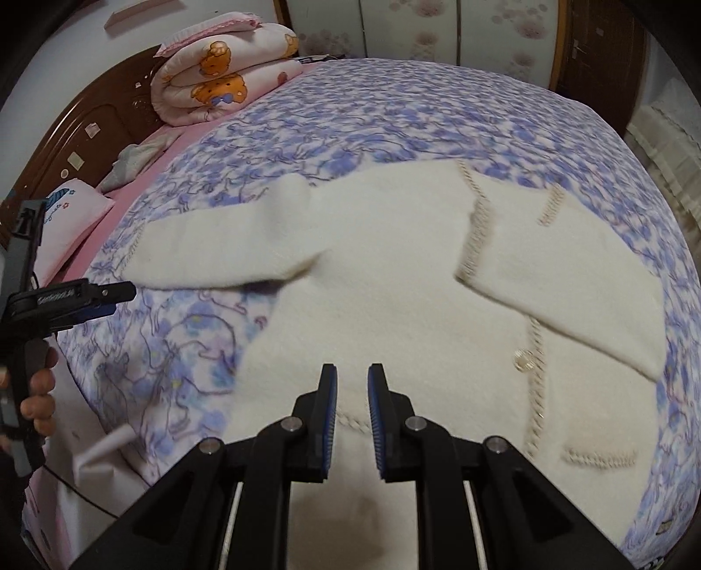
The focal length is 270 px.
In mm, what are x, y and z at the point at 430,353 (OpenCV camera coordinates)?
(74, 48, 244)

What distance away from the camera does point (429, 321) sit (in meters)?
0.26

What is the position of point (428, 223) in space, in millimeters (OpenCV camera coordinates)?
(100, -103, 332)

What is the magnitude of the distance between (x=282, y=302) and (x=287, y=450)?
244 mm

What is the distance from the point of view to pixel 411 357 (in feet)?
0.80

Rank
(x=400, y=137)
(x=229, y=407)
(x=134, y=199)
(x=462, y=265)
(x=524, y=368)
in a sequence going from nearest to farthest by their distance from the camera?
1. (x=524, y=368)
2. (x=229, y=407)
3. (x=462, y=265)
4. (x=400, y=137)
5. (x=134, y=199)

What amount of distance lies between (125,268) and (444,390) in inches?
22.37

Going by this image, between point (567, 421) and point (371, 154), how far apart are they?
0.50 meters

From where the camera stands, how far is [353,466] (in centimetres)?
20.5

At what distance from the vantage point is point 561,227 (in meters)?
0.30

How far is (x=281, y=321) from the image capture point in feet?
0.95

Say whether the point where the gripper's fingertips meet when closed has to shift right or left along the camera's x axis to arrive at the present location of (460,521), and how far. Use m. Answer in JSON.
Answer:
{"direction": "right", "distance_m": 0.023}

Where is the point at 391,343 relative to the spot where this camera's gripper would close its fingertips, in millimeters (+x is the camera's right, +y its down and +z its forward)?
(37, 4, 126)

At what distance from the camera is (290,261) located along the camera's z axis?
30.5 cm

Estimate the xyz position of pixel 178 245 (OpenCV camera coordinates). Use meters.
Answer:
(-0.297, -0.098, 0.386)

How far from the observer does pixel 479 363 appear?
23.0 centimetres

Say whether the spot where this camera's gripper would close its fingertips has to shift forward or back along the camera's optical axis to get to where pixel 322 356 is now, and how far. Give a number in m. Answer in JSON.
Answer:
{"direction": "forward", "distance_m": 0.128}

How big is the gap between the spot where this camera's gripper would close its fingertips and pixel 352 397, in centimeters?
11.5

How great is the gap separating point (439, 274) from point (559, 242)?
20.7cm

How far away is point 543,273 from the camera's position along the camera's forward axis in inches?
10.71

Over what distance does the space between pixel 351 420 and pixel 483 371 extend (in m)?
0.13

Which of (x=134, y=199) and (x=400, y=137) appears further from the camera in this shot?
(x=134, y=199)

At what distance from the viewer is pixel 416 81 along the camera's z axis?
72.3 centimetres

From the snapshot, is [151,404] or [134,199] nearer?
[151,404]

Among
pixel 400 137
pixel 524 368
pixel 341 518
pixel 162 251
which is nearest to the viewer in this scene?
pixel 341 518

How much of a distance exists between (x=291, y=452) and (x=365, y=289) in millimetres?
227

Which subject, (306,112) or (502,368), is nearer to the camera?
(502,368)
